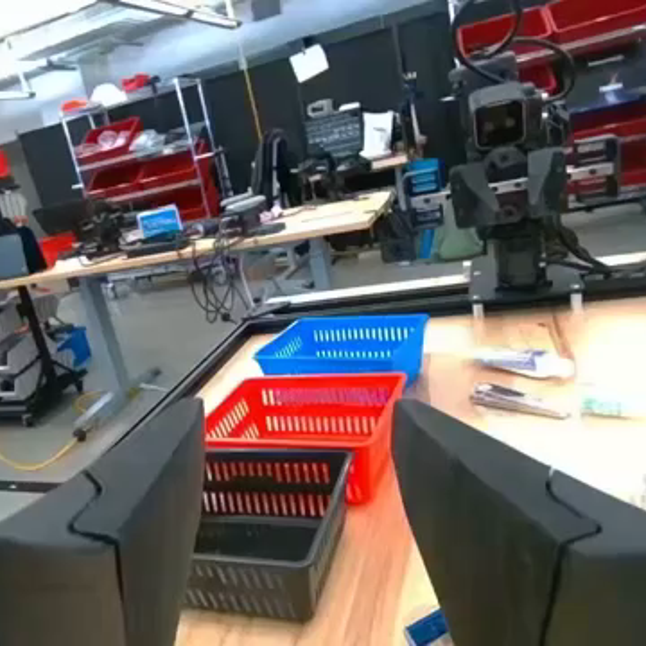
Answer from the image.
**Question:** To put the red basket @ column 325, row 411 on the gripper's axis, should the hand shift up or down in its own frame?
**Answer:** down

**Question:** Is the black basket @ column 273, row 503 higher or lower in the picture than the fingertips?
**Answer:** lower

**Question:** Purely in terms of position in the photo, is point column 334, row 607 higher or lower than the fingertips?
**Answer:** lower

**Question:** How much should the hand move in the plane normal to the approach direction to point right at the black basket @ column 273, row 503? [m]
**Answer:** 0.006m right; 0.199m down

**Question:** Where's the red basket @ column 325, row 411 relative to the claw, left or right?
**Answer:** right

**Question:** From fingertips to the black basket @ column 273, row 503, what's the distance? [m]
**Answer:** 0.316m

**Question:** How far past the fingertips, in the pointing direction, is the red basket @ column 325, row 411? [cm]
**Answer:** 34.7cm

